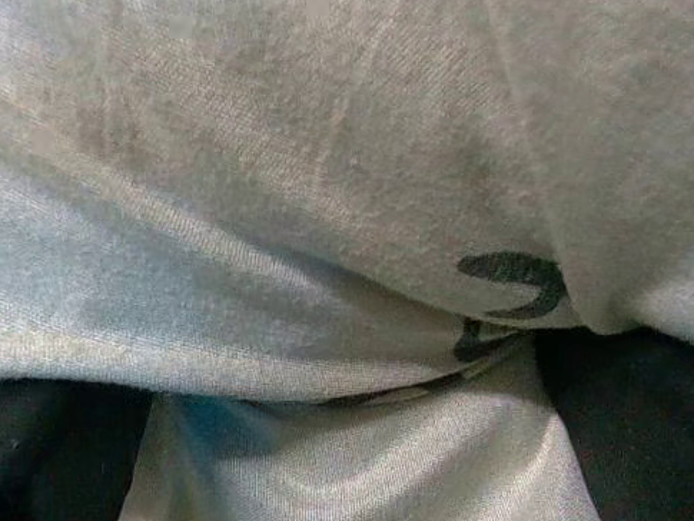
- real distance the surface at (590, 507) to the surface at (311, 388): 0.046 m.
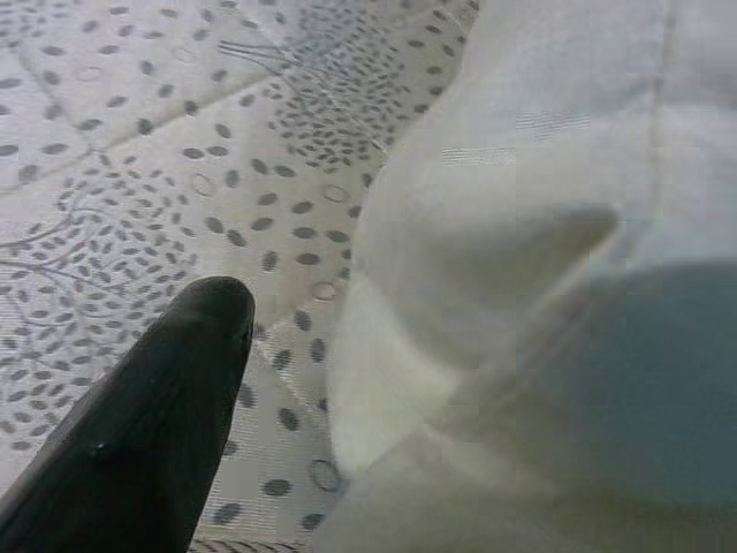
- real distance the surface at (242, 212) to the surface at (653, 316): 0.160 m.
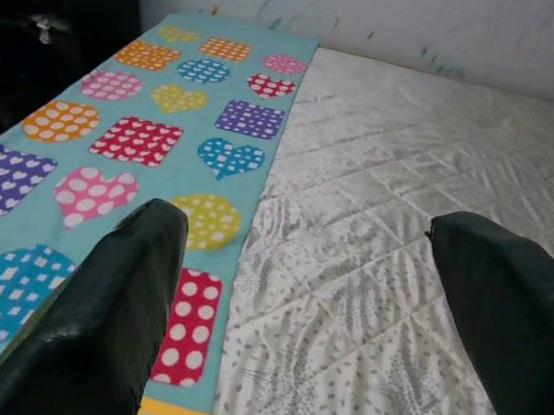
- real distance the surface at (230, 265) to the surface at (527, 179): 0.712 m.
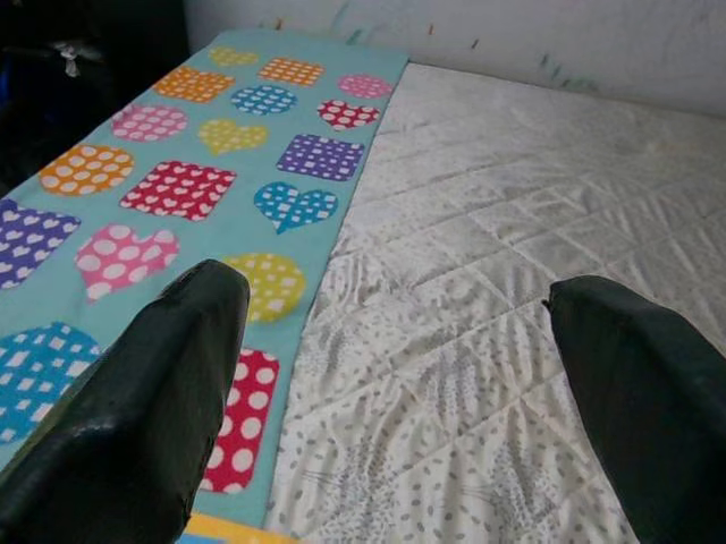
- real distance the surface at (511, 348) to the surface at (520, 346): 0.013 m.
